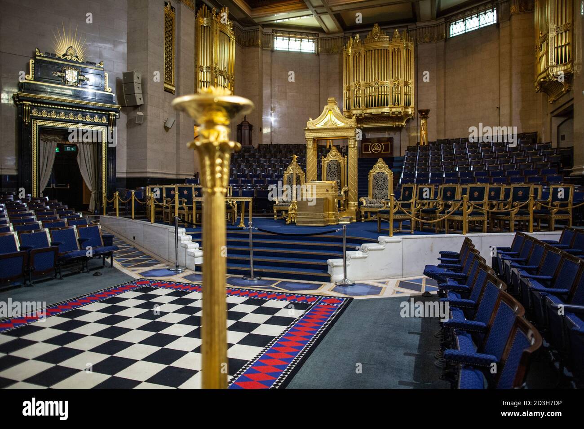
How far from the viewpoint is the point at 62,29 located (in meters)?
10.3

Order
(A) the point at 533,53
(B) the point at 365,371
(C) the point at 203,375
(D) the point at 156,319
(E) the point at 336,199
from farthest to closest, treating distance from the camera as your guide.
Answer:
(A) the point at 533,53 → (E) the point at 336,199 → (D) the point at 156,319 → (B) the point at 365,371 → (C) the point at 203,375

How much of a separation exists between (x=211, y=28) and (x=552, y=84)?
10.8m

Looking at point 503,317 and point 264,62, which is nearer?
point 503,317

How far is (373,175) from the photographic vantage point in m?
9.57

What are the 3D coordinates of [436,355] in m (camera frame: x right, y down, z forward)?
(1.12, 1.09, 3.06)

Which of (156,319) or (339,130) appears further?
(339,130)

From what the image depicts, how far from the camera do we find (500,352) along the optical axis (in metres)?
1.94

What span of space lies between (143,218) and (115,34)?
5.76 metres

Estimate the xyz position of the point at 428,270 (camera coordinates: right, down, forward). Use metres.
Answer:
(1.42, 0.59, 4.11)

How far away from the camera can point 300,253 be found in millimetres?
6328

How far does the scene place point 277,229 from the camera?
25.6ft

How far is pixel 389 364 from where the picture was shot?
9.61 ft

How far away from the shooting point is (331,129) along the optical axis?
915 cm

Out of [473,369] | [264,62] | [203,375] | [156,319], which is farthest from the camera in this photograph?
[264,62]

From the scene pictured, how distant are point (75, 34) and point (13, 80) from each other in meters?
2.12

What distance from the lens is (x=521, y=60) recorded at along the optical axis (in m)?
13.4

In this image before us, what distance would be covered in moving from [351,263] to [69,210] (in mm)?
6509

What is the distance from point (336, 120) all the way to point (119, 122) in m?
6.44

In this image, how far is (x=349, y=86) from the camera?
16.1 meters

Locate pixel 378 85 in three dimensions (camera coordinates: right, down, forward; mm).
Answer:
(3401, -5088, 15617)

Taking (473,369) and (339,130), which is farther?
(339,130)
